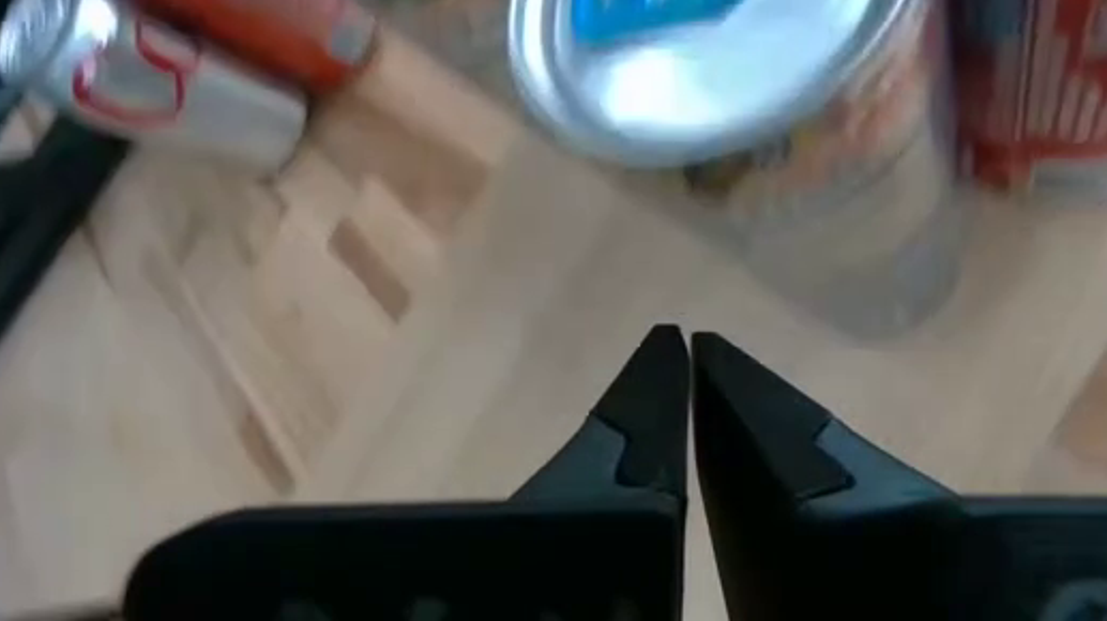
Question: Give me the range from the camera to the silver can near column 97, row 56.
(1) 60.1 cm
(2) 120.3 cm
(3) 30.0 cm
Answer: 3

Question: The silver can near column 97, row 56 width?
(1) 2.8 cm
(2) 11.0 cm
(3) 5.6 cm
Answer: 3

